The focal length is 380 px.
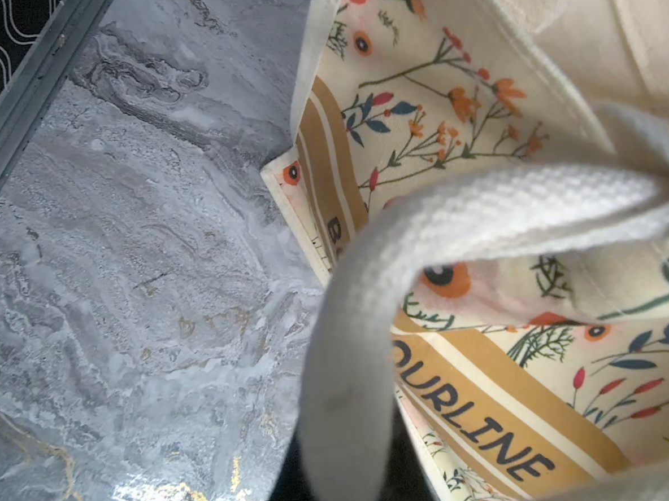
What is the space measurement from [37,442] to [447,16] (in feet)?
1.225

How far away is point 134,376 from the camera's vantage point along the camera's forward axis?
0.324 meters

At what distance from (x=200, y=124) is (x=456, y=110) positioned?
0.947 ft

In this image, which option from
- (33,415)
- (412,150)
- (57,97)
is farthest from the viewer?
(57,97)

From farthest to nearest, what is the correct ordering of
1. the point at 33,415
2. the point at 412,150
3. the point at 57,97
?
the point at 57,97 → the point at 33,415 → the point at 412,150

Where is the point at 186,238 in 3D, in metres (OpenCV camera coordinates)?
(-0.129, -0.013, 0.341)

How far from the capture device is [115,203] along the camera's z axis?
0.332 metres

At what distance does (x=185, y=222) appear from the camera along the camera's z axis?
1.123 feet

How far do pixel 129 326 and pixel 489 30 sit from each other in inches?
12.91

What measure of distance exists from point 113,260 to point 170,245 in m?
0.044

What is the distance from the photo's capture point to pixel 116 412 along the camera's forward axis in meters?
0.319

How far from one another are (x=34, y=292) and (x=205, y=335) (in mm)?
132

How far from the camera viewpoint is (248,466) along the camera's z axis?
0.335 meters

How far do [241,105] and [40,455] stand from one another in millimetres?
300

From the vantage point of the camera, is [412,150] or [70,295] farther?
[70,295]

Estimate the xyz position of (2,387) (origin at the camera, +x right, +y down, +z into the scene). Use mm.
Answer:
(-241, 90, 306)

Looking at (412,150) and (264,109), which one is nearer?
(412,150)

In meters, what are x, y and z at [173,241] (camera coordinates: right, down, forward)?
(-0.139, -0.010, 0.339)

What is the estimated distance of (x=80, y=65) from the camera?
1.103 feet

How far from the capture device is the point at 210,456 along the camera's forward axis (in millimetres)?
329

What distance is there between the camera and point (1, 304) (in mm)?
310

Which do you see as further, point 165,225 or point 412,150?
point 165,225

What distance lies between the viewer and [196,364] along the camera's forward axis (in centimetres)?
33.4
